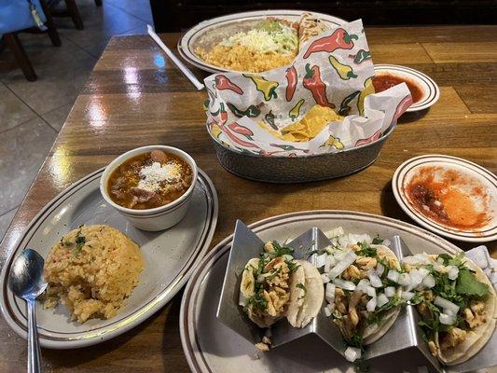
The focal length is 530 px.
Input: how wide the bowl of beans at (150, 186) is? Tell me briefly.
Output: The bowl of beans at (150, 186): about 106 mm.
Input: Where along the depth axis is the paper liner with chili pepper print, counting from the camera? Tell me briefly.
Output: Approximately 718 mm.
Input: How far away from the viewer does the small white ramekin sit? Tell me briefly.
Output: Close to 561 mm.
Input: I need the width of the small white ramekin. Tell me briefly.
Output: 98 mm
